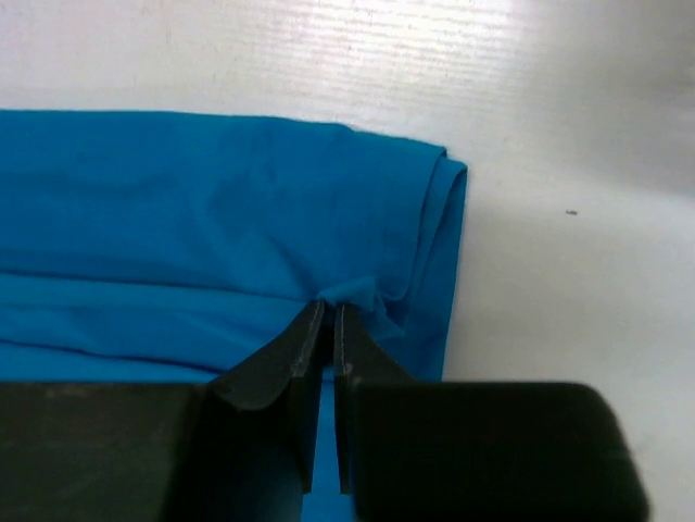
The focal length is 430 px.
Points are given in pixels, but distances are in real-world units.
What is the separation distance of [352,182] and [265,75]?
57 mm

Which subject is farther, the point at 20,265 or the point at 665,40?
the point at 20,265

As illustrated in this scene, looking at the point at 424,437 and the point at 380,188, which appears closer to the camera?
the point at 424,437

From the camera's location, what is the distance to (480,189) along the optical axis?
0.166 metres

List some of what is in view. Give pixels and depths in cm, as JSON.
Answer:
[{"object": "blue t-shirt", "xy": [196, 207], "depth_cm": 17.9}]

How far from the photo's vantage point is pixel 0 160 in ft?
0.625

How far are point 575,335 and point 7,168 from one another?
259mm

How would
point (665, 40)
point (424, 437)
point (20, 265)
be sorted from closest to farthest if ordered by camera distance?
point (424, 437) → point (665, 40) → point (20, 265)

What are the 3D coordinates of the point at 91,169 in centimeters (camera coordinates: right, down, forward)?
(-11.3, -4.3, 18.6)

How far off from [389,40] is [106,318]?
0.170 metres

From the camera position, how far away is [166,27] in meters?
0.175

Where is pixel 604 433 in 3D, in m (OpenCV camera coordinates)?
(0.019, 0.013, 0.032)

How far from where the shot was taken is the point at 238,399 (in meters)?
0.067

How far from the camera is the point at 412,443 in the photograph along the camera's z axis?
3.2cm

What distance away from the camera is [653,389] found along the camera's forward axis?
0.564 feet

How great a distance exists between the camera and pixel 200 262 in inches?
7.22

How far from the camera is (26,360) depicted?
20.7 cm

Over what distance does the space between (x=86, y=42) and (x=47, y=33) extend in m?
0.020
